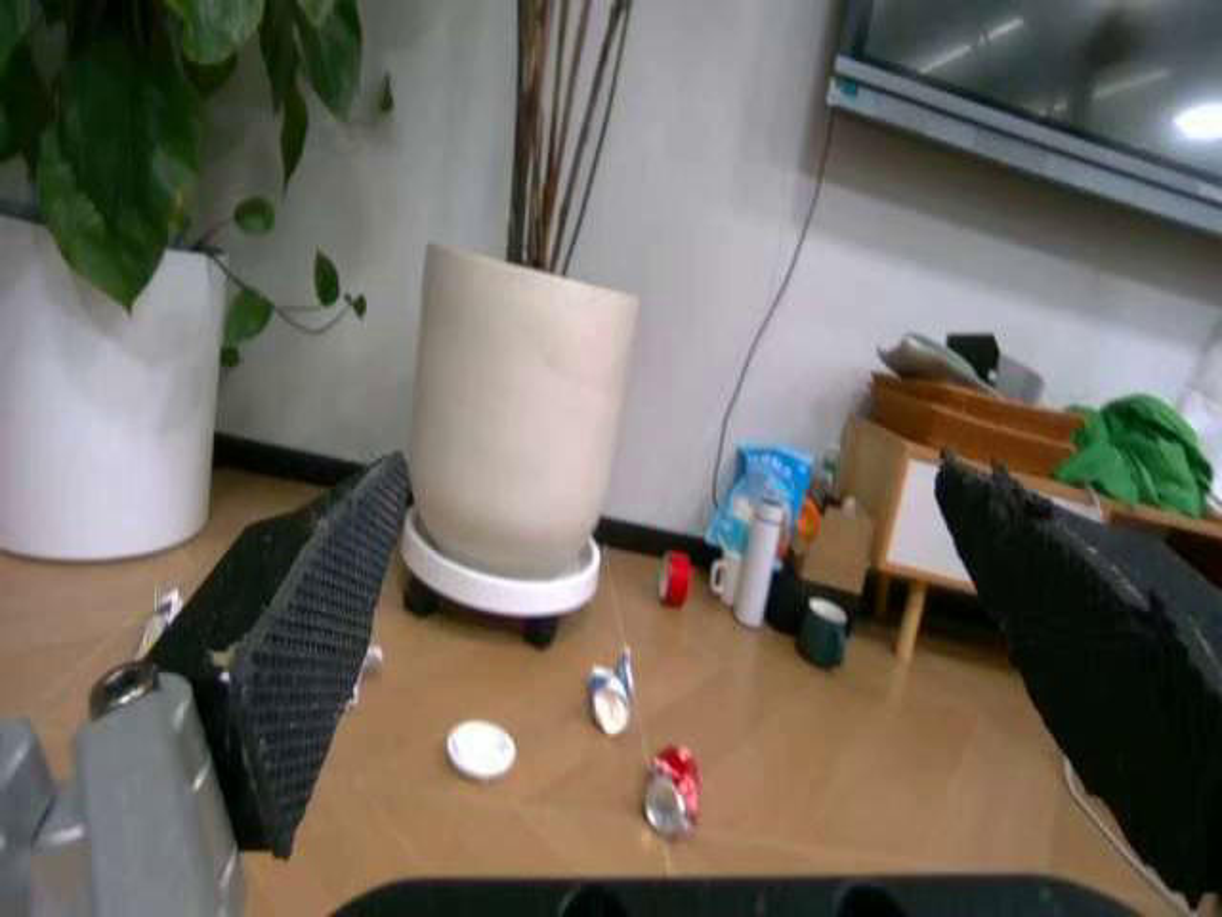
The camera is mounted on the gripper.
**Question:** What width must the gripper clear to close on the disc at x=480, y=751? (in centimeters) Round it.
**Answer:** 10

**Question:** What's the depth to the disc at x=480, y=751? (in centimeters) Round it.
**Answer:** 84

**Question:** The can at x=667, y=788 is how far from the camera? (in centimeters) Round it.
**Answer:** 82

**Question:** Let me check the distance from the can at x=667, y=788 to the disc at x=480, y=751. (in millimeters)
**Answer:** 257

